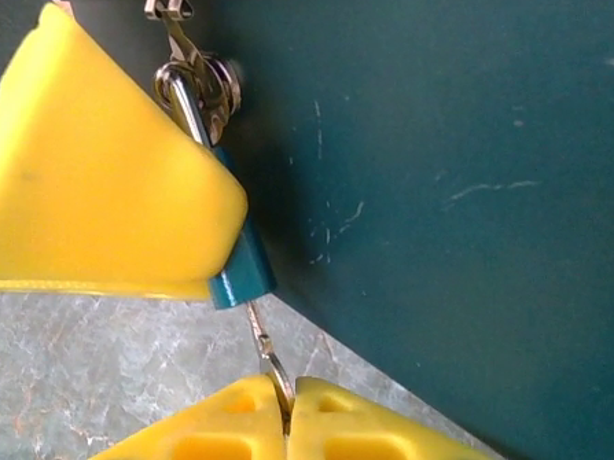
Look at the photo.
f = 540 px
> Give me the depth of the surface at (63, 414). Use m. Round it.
0.25 metres
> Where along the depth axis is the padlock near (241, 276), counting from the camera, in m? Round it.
0.08 metres
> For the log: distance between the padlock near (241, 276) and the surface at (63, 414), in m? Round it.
0.22 metres
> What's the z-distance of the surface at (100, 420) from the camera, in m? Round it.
0.24 metres
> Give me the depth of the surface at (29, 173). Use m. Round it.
0.06 metres
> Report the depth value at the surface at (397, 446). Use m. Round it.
0.07 metres
